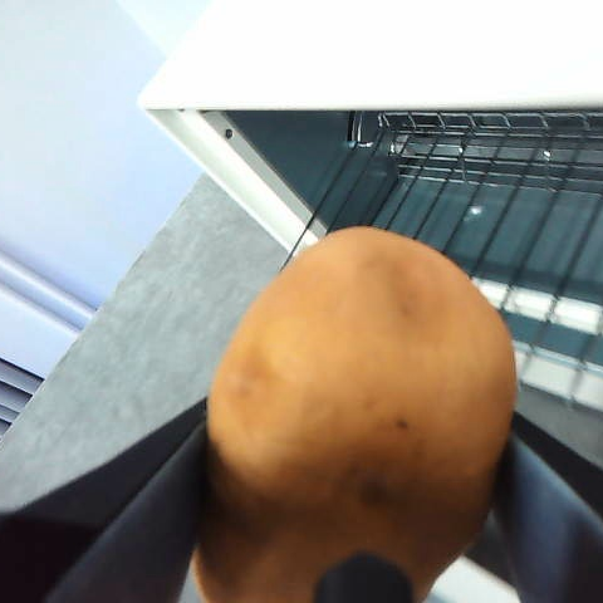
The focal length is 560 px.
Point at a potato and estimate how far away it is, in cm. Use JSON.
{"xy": [364, 401], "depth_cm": 8.8}
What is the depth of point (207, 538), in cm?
10.5
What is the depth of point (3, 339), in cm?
111.5
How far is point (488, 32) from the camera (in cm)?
14.0
